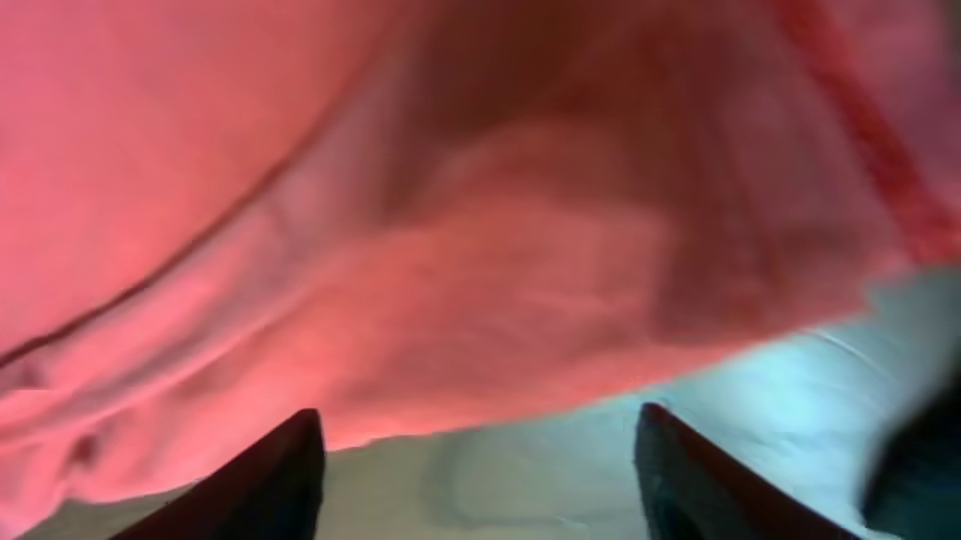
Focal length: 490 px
On the wrist camera, does the arm need to shift up or down to be pointed dead at the coral cloth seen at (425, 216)? up
how far forward must the claw go to be level with the coral cloth
(Unit: inches) Round it. Leave out the unit. 2
